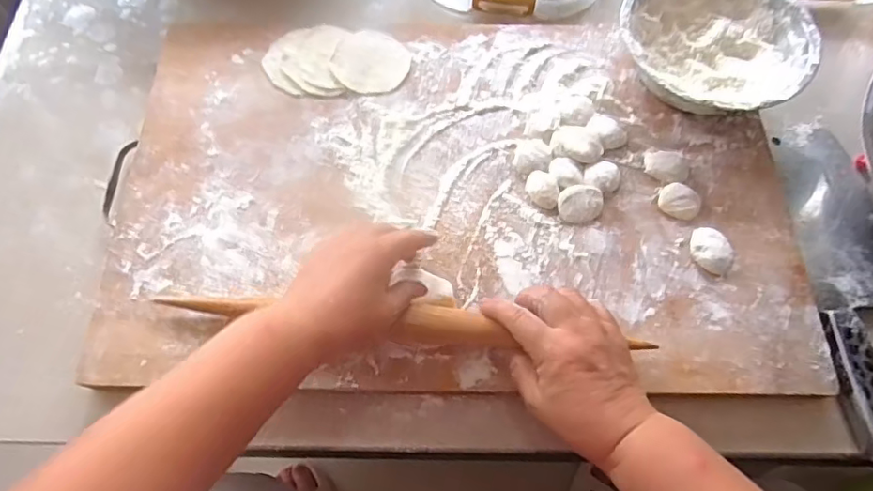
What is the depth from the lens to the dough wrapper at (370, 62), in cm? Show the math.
Edge pixels: (329, 62), (411, 62)
Physical span across the view ≈ 7.9 cm
Span in the image = 411 − 329 = 82 px
Focal length ≈ 550 px
Distance from the camera = focal length × physical span ÷ span in the image = 550 × 7.9 ÷ 82 = 53.0 cm
